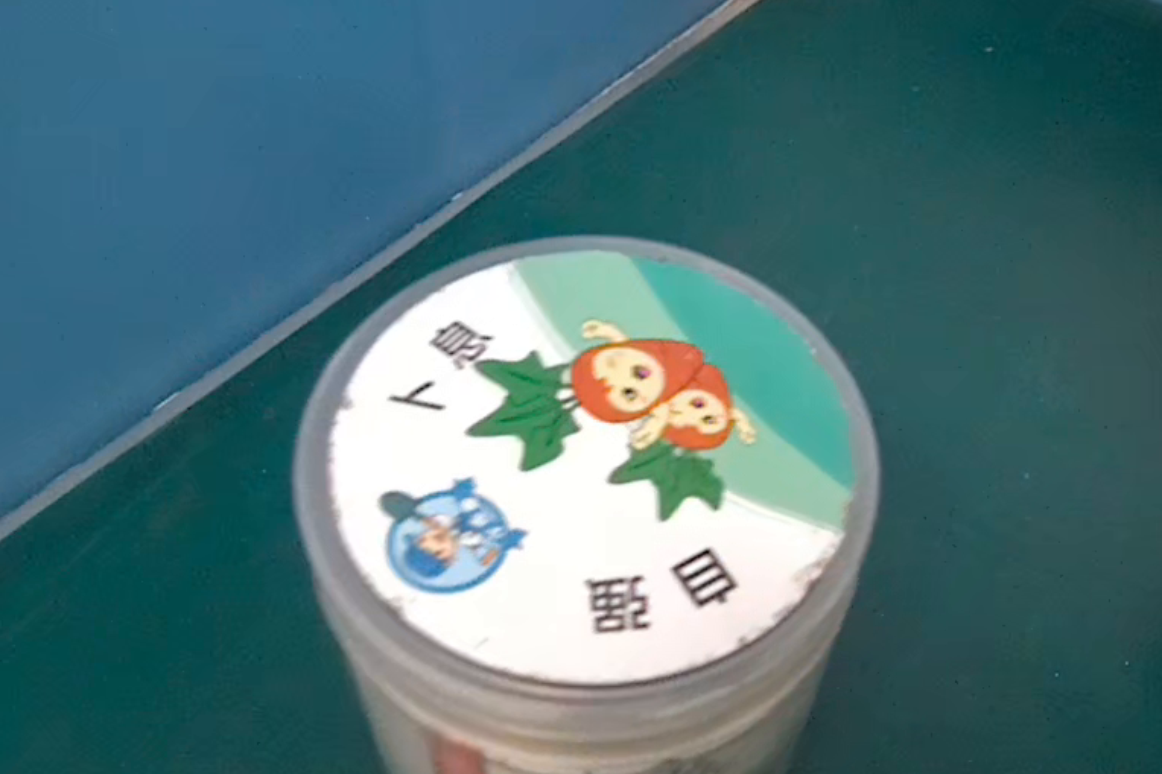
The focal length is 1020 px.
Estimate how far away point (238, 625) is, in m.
0.216
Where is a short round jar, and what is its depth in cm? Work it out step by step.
Location: (586, 566)
Opposite edges: (351, 670), (877, 465)
Apparent size = √((877 - 351)² + (670 - 465)²) = 565 px
True size ≈ 7.5 cm
Distance from the camera = focal length · true size / apparent size = 1020 · 7.5 / 565 = 13.5 cm
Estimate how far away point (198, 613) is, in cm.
21.6
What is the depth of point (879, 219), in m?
0.319
